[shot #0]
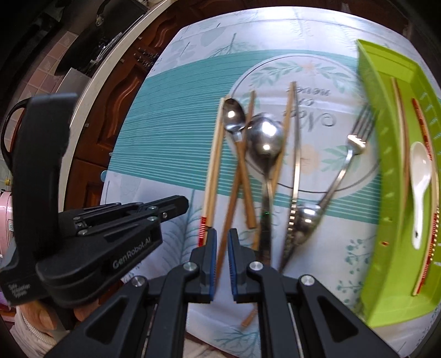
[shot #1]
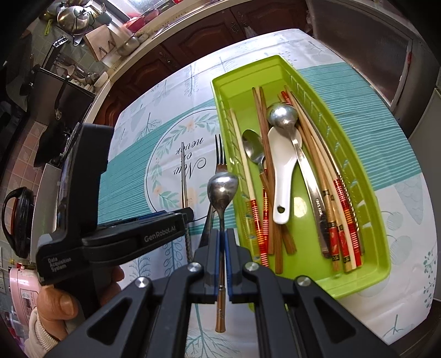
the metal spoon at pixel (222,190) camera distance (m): 0.124
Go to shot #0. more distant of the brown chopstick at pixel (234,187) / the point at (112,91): point at (112,91)
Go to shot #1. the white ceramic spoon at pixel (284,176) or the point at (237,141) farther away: point at (237,141)
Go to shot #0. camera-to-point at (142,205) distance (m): 0.139
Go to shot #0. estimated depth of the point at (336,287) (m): 0.111
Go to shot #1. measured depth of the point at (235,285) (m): 0.070
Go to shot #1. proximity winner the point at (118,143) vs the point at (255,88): point at (255,88)
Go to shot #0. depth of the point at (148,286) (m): 0.065
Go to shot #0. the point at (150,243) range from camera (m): 0.096
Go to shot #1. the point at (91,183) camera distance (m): 0.090
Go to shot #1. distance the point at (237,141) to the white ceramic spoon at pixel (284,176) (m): 0.081
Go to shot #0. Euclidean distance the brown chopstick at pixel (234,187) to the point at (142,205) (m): 0.091
